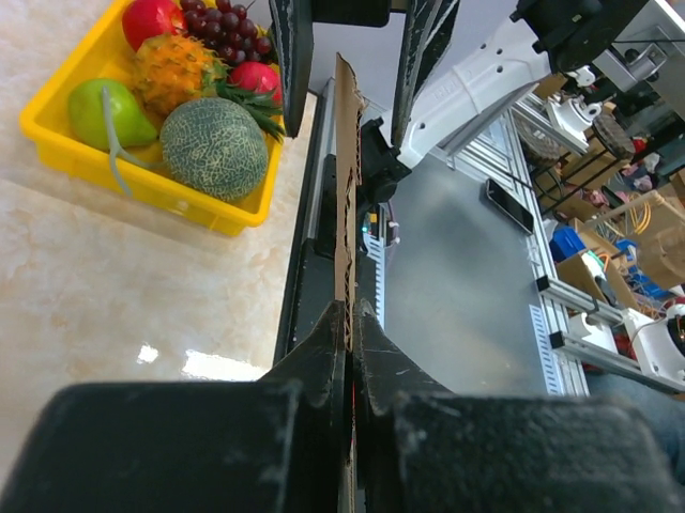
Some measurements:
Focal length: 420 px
How far is point 368,336 from me, looking through this camera? Roughly is fine.
11cm
So which is further, point 189,56 or point 393,320?
point 393,320
Give the depth of point 37,285 relative to the camera. Roughly is fine.
38cm
What is the Euclidean distance between point 393,320 and point 566,99? Roughly is fine.
116cm
